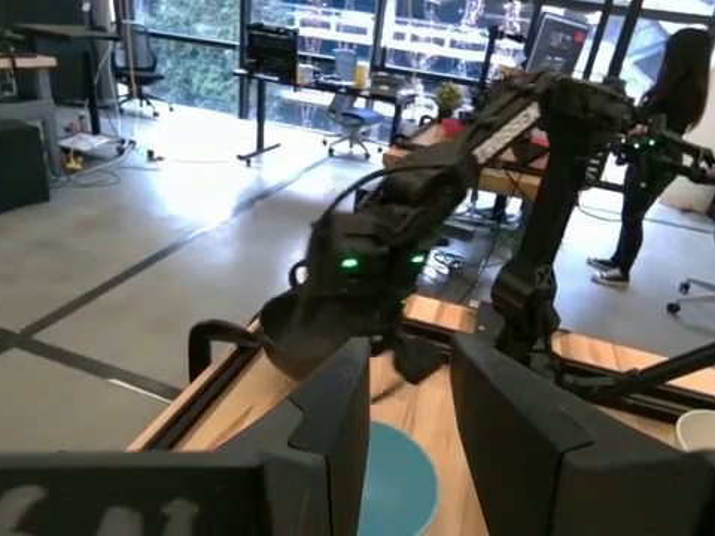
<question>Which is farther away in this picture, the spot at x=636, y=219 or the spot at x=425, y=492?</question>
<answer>spot at x=636, y=219</answer>
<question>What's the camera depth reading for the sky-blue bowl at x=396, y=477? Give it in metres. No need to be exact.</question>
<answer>0.5</answer>
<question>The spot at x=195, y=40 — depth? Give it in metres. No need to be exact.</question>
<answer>5.0</answer>
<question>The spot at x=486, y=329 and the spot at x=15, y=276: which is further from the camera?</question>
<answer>spot at x=15, y=276</answer>
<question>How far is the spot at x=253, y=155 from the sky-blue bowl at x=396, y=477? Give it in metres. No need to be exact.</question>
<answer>4.6</answer>
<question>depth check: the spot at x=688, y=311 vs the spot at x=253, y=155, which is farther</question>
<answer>spot at x=253, y=155</answer>
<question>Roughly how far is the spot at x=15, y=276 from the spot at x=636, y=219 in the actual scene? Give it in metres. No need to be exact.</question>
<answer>3.6</answer>
